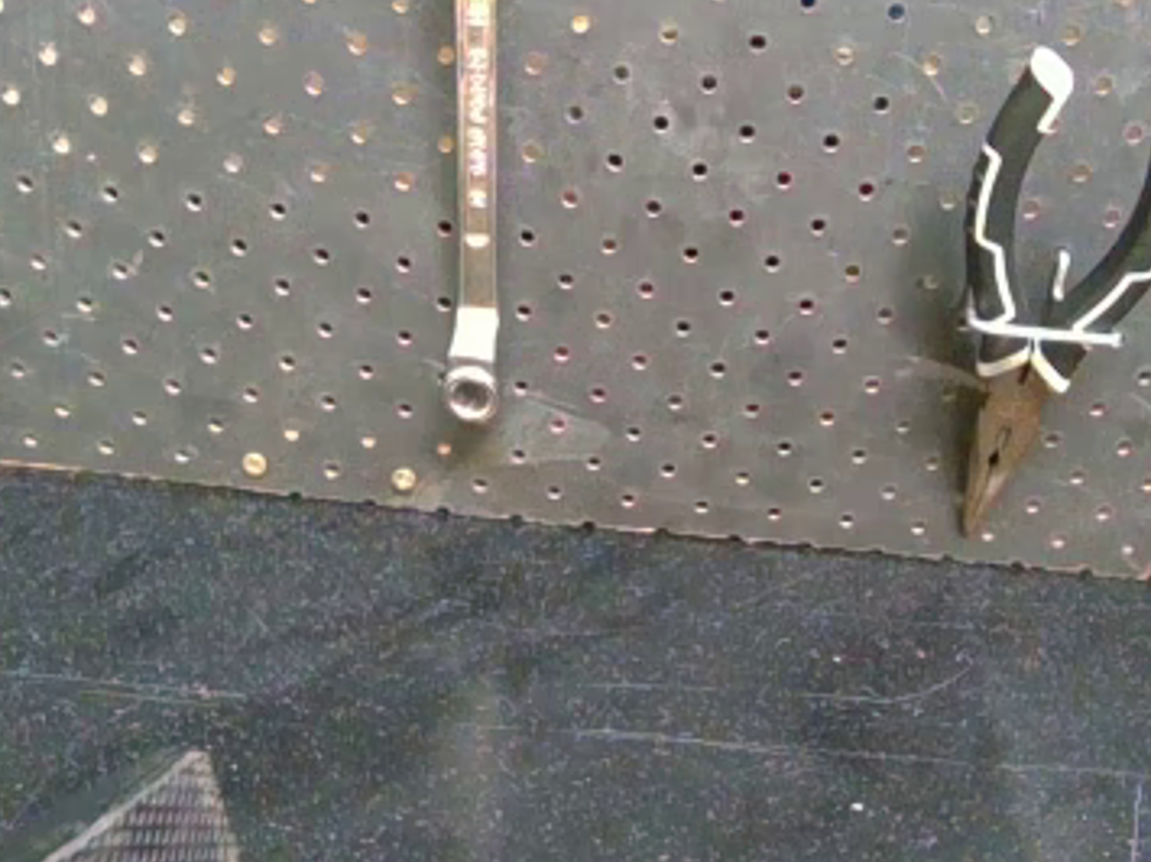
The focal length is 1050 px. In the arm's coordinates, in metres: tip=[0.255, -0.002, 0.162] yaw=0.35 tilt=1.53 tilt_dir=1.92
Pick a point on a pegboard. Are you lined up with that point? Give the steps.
Pegboard: pixel (76, 79)
Going straight down, the gripper lands: below the picture
Gap right in the picture ≈ -0.205 m
Gap up in the picture ≈ 0.242 m
Picture right, in the arm's axes = (cos(yaw), sin(yaw)) = (cos(0.35), sin(0.35)) = (0.939, 0.343)
Picture up, in the arm's axes = (-sin(yaw), cos(yaw)) = (-0.343, 0.939)
Move = gap right × picture right + gap up × picture up = -0.205 × (0.939, 0.343) + 0.242 × (-0.343, 0.939) = (-0.276, 0.157) m
New position = tip + move = (0.255, -0.002) + (-0.276, 0.157) = (-0.021, 0.155) m
Length of the move = √((-0.276)² + 0.157²) = 0.318 m
Lined up (within 0.02 m)? 0.318 ≥ 0.02, so no
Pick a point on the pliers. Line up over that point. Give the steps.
Pliers: pixel (1035, 338)
Going straight down, the gripper lands: below the picture
Gap right in the picture ≈ 0.089 m
Gap up in the picture ≈ 0.223 m
Picture right, in the arm's axes = (cos(yaw), sin(yaw)) = (cos(0.35), sin(0.35)) = (0.939, 0.343)
Picture up, in the arm's axes = (-sin(yaw), cos(yaw)) = (-0.343, 0.939)
Move = gap right × picture right + gap up × picture up = 0.089 × (0.939, 0.343) + 0.223 × (-0.343, 0.939) = (0.007, 0.240) m
New position = tip + move = (0.255, -0.002) + (0.007, 0.240) = (0.262, 0.238) m
Length of the move = √(0.007² + 0.240²) = 0.240 m
Lined up to begin with (within 0.02 m)? 0.240 ≥ 0.02, so no
